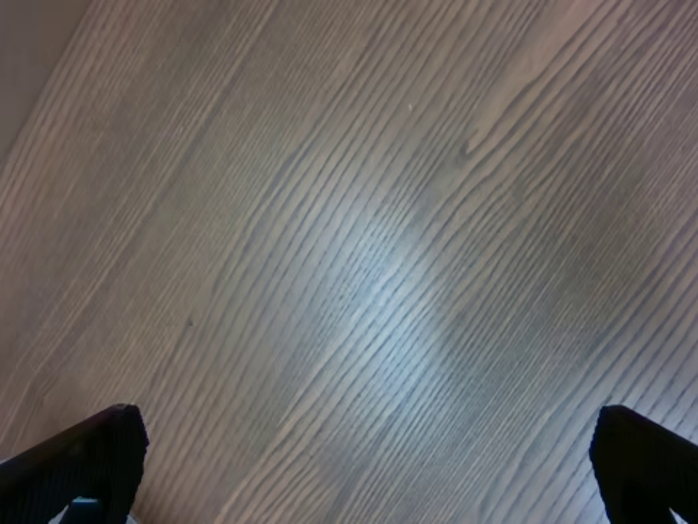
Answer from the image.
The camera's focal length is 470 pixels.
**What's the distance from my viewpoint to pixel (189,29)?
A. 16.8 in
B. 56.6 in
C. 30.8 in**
A

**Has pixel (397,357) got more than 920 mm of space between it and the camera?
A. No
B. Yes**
A

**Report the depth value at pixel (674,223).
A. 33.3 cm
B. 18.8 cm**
A

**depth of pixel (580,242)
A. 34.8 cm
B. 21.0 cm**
A

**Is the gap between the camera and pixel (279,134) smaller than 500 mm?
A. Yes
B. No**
A

